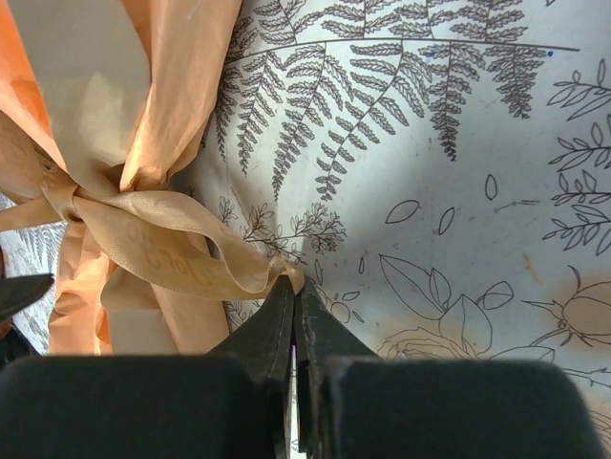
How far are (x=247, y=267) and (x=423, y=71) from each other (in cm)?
8.7

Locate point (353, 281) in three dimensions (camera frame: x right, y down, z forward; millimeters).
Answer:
(16, 18, 141)

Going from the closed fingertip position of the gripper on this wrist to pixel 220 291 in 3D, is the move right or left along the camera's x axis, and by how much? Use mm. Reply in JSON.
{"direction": "left", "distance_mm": 29}

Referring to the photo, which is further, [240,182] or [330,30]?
[240,182]

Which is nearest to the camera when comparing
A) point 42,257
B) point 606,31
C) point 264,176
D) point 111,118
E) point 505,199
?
point 606,31

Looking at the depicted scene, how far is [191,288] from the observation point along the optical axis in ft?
0.493

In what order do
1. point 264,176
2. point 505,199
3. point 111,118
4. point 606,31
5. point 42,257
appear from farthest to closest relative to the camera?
point 42,257 → point 264,176 → point 111,118 → point 505,199 → point 606,31

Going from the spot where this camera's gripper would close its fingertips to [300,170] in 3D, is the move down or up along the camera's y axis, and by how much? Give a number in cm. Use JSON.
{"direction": "up", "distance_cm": 4.0}

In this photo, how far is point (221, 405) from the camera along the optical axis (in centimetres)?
3.2

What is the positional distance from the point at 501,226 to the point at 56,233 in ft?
1.024

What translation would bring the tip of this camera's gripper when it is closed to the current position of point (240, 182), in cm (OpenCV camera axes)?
(-2.3, -3.9, 1.5)

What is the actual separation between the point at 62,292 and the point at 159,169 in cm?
7.5

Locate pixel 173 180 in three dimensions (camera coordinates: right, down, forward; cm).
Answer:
(-6.2, -2.3, 19.2)

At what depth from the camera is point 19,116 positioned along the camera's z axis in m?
0.137

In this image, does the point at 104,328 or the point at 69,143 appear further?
the point at 104,328

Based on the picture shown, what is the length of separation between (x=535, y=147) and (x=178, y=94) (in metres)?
0.105

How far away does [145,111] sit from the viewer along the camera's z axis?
12.9 centimetres

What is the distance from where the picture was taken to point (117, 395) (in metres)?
0.031

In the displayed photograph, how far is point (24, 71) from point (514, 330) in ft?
0.558

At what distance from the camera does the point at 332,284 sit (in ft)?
0.484

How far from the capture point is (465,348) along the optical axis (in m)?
0.121

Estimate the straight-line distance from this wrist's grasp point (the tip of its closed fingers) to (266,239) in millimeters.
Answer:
24

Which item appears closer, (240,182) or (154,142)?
(154,142)

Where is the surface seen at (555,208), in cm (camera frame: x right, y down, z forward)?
(5.9, -0.5, 9.8)

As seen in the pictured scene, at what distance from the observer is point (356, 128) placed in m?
0.126

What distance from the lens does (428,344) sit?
0.129 meters
